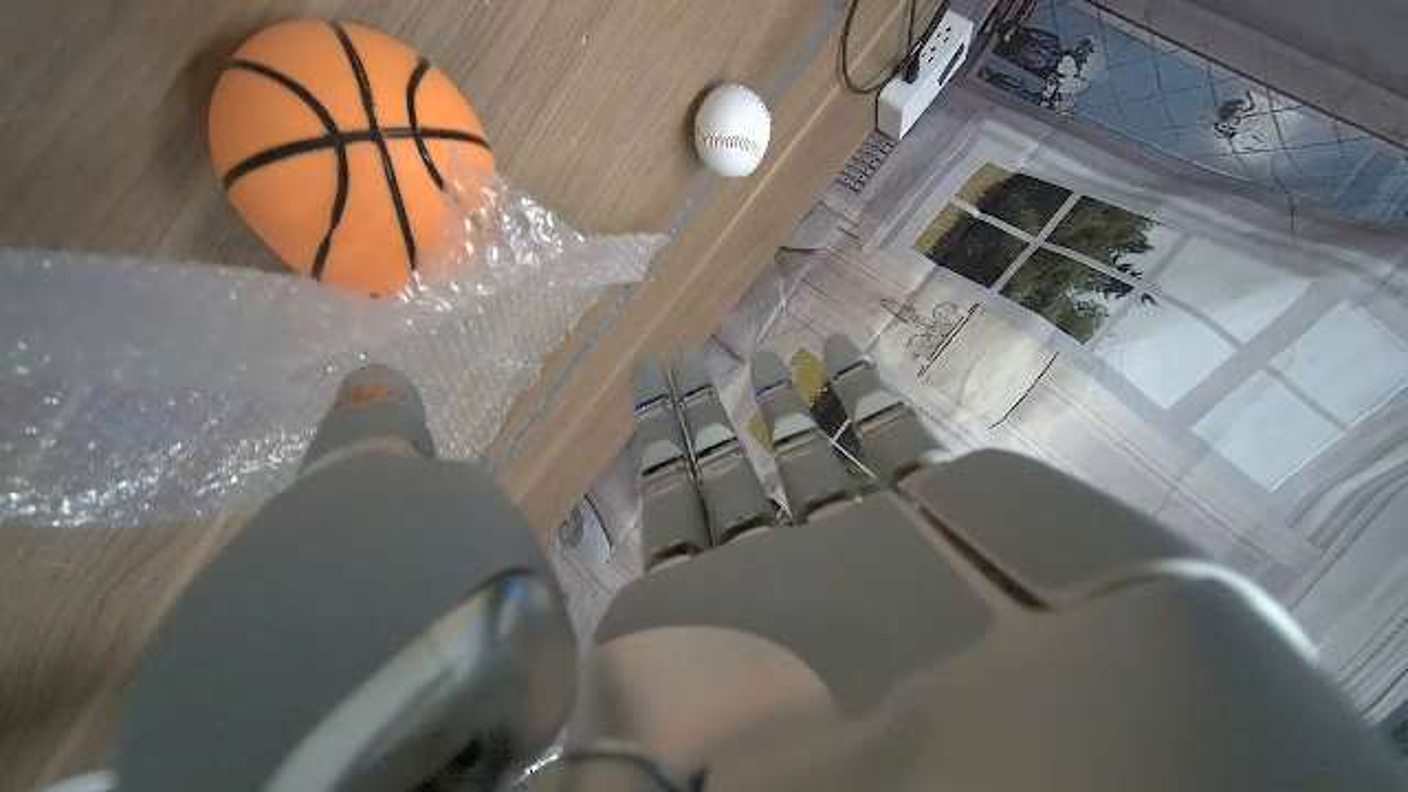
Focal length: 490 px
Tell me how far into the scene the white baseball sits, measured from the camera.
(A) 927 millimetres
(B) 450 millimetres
B
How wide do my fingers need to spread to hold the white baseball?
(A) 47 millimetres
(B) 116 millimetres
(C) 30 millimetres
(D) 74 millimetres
D
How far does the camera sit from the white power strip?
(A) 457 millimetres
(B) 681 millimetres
B
